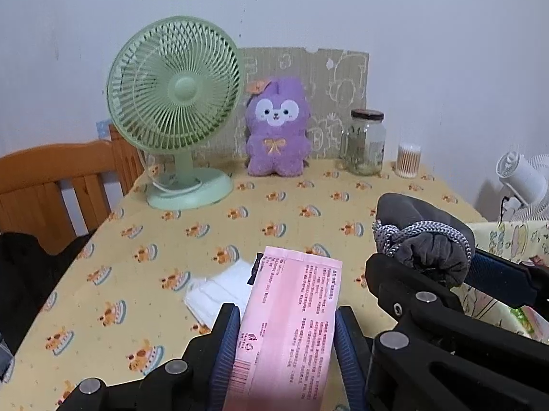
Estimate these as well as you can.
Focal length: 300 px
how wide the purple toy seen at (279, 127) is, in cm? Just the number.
12.4
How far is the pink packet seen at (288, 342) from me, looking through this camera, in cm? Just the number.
11.0
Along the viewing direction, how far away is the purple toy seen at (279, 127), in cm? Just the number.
57.1
